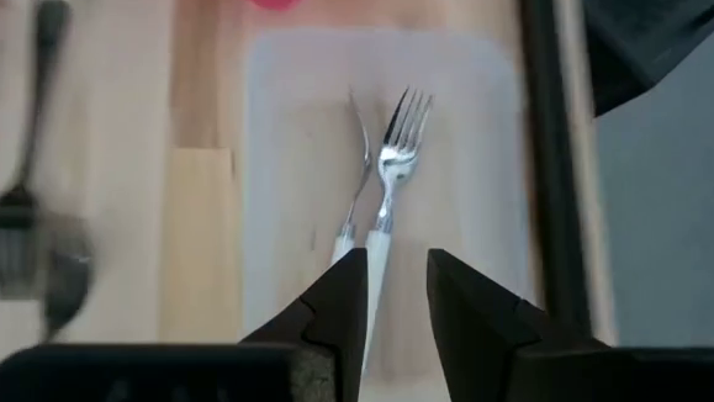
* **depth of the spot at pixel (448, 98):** 25 cm.
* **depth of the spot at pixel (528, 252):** 24 cm.
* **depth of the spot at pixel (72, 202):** 22 cm.
